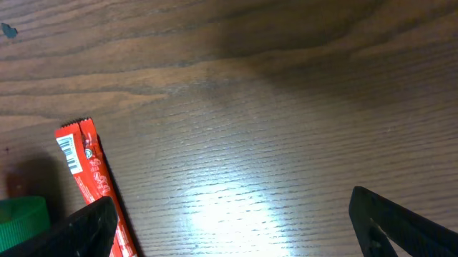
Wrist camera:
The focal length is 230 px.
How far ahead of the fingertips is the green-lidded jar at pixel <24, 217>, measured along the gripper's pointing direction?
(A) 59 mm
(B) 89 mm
(A) 59 mm
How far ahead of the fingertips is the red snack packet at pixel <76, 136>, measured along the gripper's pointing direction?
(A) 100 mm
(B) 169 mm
(A) 100 mm
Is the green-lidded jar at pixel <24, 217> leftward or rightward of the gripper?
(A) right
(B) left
(B) left
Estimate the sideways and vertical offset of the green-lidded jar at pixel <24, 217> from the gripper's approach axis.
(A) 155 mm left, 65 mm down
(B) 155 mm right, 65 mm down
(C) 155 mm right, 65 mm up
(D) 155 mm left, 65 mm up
(A) 155 mm left, 65 mm down
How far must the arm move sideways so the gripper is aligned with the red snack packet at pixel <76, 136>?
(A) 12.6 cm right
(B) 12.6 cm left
(B) 12.6 cm left
